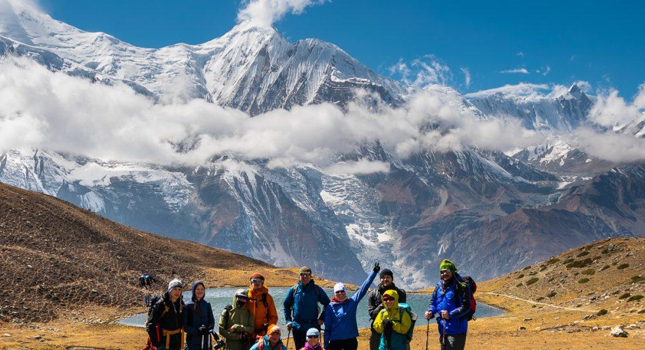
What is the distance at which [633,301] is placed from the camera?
4999cm

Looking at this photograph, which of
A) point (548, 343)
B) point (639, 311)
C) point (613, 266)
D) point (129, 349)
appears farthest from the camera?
point (613, 266)

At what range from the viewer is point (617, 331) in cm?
3097

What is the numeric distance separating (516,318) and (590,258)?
100 ft

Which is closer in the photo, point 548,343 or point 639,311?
point 548,343

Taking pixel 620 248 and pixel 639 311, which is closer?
pixel 639 311

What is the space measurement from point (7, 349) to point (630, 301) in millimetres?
49224

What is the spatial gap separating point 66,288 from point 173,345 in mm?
53833

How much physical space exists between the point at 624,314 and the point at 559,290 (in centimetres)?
2924

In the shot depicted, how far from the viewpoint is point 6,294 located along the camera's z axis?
164ft

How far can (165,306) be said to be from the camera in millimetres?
12834

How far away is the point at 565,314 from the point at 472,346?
23.3 m

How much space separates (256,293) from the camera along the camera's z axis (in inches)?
550

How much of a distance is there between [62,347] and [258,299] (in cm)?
2821

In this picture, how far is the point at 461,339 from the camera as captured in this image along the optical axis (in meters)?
14.0

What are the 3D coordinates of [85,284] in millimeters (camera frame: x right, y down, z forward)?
(-28456, 13106, 64234)

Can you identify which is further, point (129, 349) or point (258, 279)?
point (129, 349)

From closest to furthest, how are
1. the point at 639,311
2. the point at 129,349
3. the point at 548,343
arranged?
1. the point at 548,343
2. the point at 129,349
3. the point at 639,311

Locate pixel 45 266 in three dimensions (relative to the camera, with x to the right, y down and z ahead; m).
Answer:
(-32.90, 10.80, 63.37)

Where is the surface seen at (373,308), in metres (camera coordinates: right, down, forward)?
(1.29, 3.46, 14.46)

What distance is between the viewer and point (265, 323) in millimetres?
14166

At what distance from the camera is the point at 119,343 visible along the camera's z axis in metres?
38.1

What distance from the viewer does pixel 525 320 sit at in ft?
166
